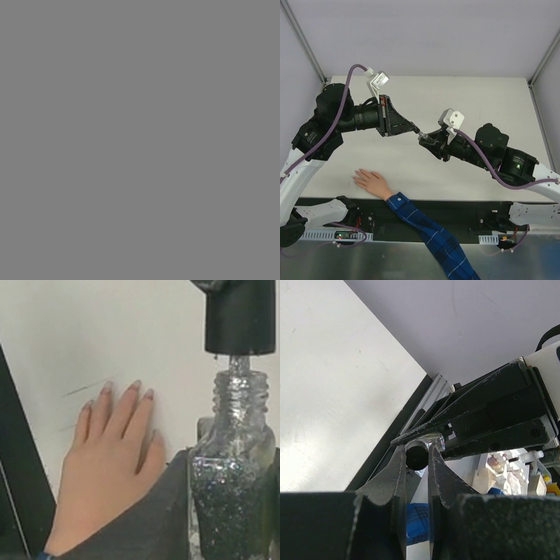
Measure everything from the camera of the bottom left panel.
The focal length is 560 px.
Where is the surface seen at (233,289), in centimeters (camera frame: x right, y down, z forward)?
(2.1, -2.9, 12.0)

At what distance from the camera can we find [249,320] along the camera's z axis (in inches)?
4.71

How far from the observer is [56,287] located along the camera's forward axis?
0.710m

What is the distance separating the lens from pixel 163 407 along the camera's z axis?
59.8 centimetres

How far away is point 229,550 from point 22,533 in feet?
1.473

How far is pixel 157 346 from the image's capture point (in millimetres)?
644

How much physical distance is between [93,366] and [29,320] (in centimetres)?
10.8

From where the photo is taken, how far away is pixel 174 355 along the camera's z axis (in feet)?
2.083

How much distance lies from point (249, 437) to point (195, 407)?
47.6 centimetres

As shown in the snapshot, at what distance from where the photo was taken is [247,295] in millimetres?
119

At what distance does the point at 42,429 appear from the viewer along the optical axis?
1.968ft

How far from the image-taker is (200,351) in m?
0.634

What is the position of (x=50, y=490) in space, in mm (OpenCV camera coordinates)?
(-83, 67, 563)

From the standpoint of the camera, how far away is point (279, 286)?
0.674 metres

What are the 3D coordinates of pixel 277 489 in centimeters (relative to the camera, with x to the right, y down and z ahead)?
(2.9, 1.4, 11.3)
